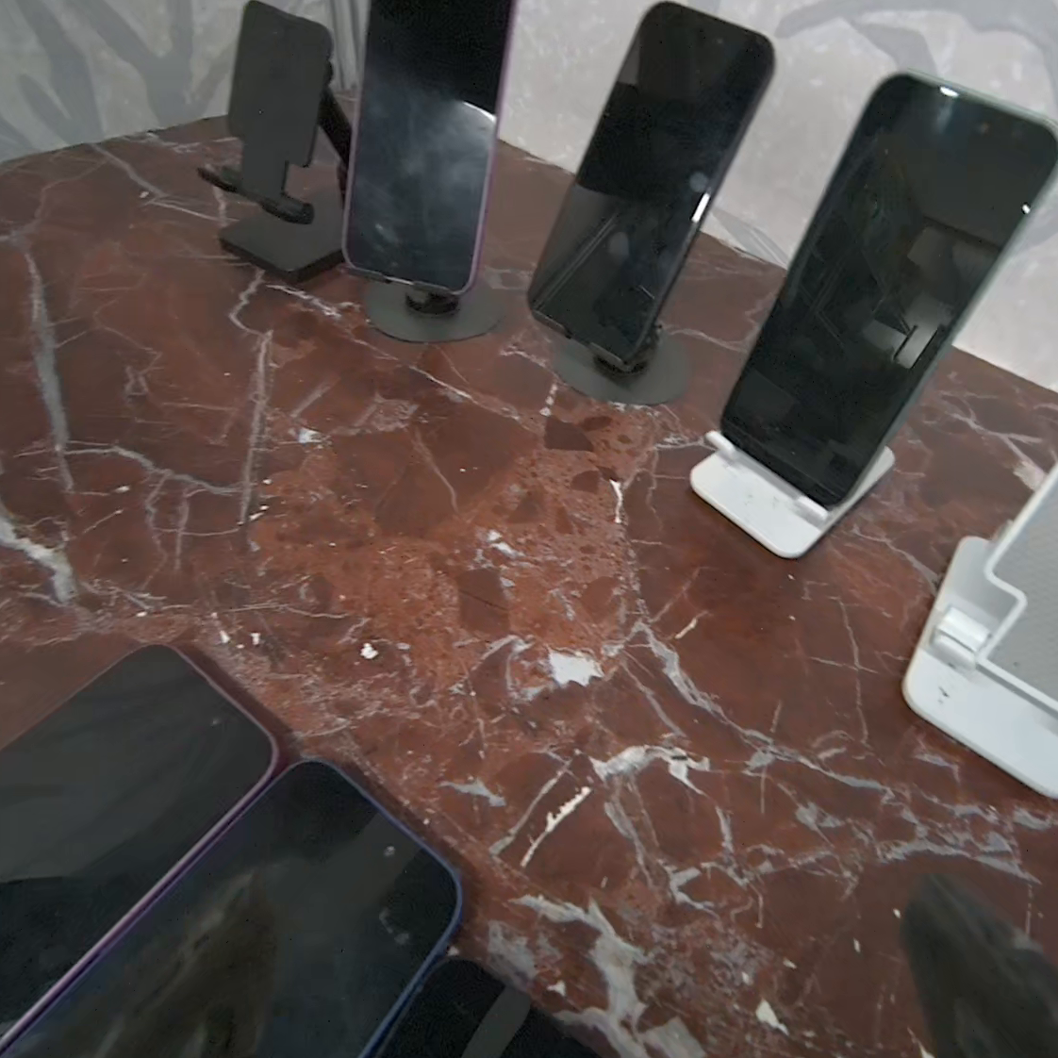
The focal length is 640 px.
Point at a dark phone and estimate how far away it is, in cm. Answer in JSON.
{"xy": [948, 162], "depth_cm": 22.7}
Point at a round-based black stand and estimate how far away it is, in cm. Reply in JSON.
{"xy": [413, 315], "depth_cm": 38.7}
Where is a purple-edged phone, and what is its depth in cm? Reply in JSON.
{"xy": [438, 21], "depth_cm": 30.9}
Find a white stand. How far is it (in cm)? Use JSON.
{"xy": [747, 492], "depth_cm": 31.3}
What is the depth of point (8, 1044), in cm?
15.8
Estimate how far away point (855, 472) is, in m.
0.273
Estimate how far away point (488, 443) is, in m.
0.326
